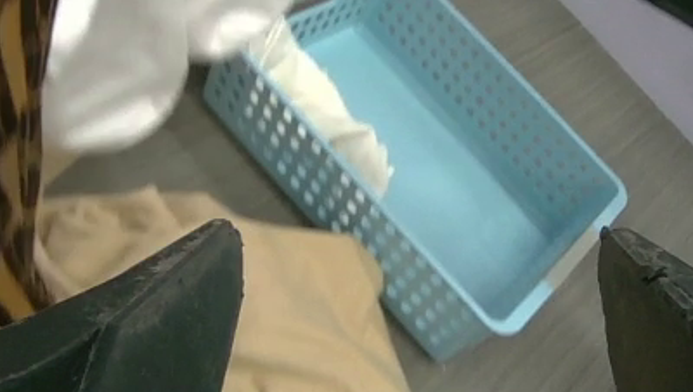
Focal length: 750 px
**Question:** Along the viewing direction, how far away is pixel 239,139, in centimeters?
**Answer:** 56.6 cm

**Question:** Find the distance between pixel 267,267 and the camera. [centimeters]
**Answer:** 45.1 cm

**Question:** pixel 515,295 or pixel 652,195 nearer to camera
**Answer:** pixel 515,295

**Question:** What is the depth value of pixel 461,96, in centimeters?
**Answer:** 65.2 cm

**Question:** I want to know how far pixel 193,248 is from the camera. [centimeters]
**Answer:** 12.5 cm

**Question:** Camera-to-pixel 136,198 range, in centimeters?
**Answer:** 47.8 cm

